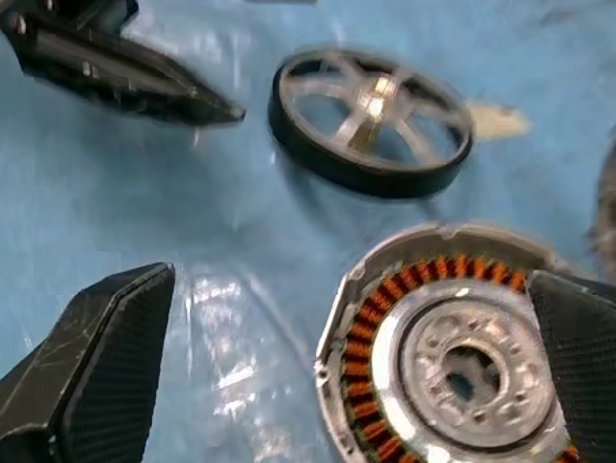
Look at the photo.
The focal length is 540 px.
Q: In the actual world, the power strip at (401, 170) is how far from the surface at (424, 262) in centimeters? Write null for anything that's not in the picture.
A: null
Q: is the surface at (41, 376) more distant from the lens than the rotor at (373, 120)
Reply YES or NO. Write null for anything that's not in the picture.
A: NO
